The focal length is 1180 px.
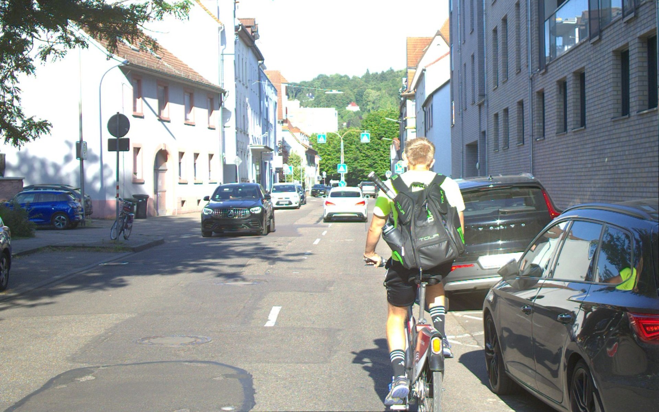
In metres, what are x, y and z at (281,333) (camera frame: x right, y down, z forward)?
(-0.47, 1.36, 12.26)

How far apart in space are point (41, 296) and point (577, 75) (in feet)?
45.9

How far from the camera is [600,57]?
78.3 ft

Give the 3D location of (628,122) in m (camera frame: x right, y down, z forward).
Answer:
(5.43, -1.41, 21.19)

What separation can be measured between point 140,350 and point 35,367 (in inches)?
45.7

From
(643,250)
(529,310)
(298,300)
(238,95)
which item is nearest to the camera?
(643,250)

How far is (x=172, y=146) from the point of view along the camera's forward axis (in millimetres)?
56199

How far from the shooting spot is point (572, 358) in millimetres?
6567

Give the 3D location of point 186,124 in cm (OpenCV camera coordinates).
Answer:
(-697, -383, 5829)

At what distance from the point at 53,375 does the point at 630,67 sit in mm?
14771

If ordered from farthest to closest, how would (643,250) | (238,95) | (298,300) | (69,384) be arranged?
(238,95)
(298,300)
(69,384)
(643,250)

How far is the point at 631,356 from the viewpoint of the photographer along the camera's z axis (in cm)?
565

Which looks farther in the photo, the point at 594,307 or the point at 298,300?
the point at 298,300

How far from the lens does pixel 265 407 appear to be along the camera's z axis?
8246 mm

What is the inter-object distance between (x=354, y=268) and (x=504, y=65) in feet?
66.8

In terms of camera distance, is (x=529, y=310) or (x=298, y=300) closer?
(x=529, y=310)

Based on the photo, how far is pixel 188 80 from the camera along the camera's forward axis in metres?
58.7

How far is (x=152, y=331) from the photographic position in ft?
41.3

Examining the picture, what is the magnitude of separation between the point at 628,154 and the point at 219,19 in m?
47.1

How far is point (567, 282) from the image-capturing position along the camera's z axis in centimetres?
706

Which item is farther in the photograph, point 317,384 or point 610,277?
point 317,384

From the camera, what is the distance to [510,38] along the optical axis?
38.5 m

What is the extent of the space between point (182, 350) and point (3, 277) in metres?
7.96
